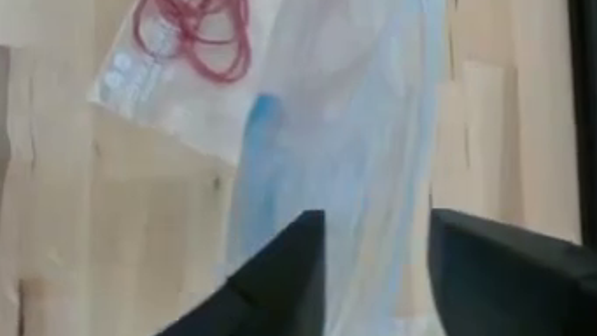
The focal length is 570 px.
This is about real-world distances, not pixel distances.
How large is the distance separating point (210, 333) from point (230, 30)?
0.796 feet

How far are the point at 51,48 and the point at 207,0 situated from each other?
77mm

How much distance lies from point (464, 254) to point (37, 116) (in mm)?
217

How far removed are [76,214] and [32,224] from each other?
0.70 inches

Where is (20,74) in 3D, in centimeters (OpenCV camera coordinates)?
(-12.1, -4.1, 24.8)

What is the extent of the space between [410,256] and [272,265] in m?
0.260

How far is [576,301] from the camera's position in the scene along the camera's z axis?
61 millimetres

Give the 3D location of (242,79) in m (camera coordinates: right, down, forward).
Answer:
(-0.028, -0.045, 0.289)

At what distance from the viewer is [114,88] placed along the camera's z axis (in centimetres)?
26.4

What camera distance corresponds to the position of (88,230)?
25.7 centimetres

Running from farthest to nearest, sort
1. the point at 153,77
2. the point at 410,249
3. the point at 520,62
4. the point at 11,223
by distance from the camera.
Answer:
the point at 520,62 → the point at 410,249 → the point at 153,77 → the point at 11,223

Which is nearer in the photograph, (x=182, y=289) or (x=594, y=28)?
(x=182, y=289)

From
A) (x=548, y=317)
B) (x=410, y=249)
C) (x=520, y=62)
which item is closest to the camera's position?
(x=548, y=317)

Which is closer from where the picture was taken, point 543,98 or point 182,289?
point 182,289

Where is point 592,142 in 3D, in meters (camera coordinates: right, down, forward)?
(0.201, -0.017, 0.378)

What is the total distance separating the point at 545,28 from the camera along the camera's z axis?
1.250ft

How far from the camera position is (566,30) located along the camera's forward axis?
0.389 metres

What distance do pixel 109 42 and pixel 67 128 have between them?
0.144 ft

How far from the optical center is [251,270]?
7.8 cm

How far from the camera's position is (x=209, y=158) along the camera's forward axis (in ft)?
0.921

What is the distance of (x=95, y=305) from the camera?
0.843 feet

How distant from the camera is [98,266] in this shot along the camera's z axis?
258mm

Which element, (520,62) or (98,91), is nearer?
(98,91)
